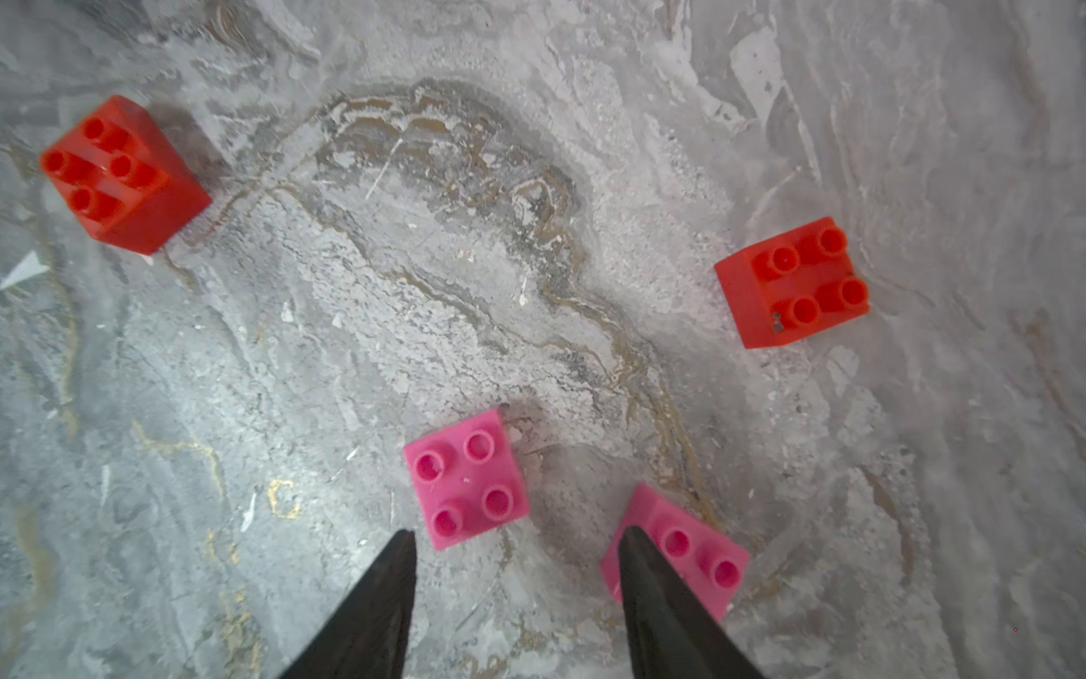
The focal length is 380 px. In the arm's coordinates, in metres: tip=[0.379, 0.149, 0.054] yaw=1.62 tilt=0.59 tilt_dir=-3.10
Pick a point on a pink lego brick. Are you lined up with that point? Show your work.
Pink lego brick: pixel (465, 472)
Spot straight below the gripper: (523, 519)
Offset right in the image ≈ -0.018 m
Offset up in the image ≈ 0.013 m
Image right, in the arm's axes = (cos(yaw), sin(yaw)) = (cos(1.62), sin(1.62)) = (-0.049, 0.999)
Image up, in the arm's axes = (-sin(yaw), cos(yaw)) = (-0.999, -0.049)
Move = offset right · image right + offset up · image up = -0.018 · (-0.049, 0.999) + 0.013 · (-0.999, -0.049) = (-0.012, -0.019) m
Target = tip + move = (0.379, 0.149) + (-0.012, -0.019) = (0.367, 0.130) m
Length of the move = √((-0.012)² + (-0.019)²) = 0.022 m
Lined up (within 0.02 m)? 0.022 ≥ 0.02, so no
